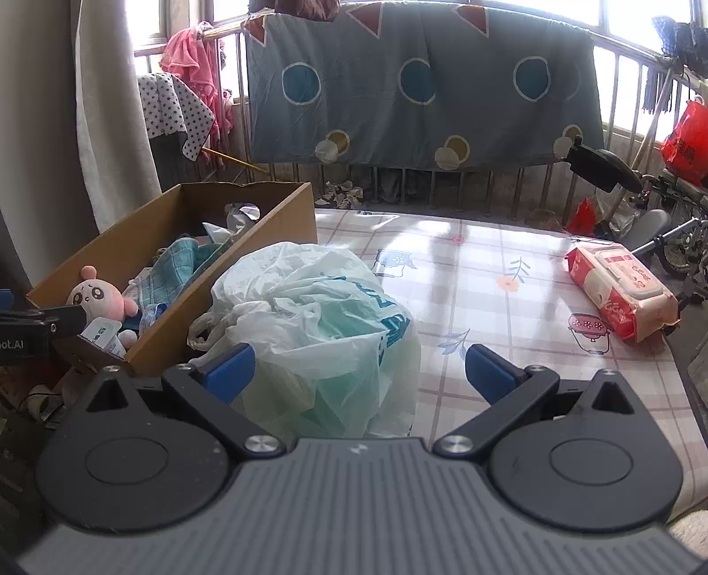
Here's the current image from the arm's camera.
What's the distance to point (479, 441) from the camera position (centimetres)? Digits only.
5.7
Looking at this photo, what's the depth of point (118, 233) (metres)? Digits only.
0.431
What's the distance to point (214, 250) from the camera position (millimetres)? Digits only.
453
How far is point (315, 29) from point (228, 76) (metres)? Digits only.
0.598
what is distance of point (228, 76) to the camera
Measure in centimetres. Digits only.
151.1
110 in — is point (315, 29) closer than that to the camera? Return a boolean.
True
